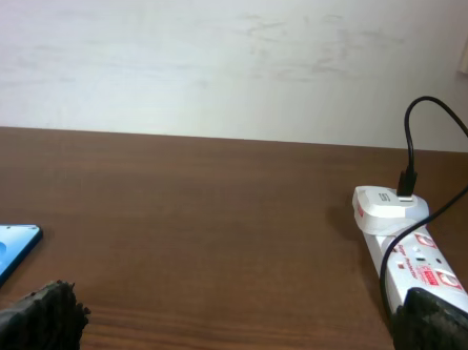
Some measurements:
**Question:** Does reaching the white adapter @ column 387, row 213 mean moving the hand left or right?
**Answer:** Right.

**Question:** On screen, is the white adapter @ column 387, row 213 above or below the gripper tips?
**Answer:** Above.

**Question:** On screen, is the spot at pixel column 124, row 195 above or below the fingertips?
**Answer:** Above.

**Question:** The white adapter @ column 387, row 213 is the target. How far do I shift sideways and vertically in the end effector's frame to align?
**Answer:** Right: 15 centimetres / down: 11 centimetres.

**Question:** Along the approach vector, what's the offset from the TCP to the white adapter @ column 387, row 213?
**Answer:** About 23 centimetres.

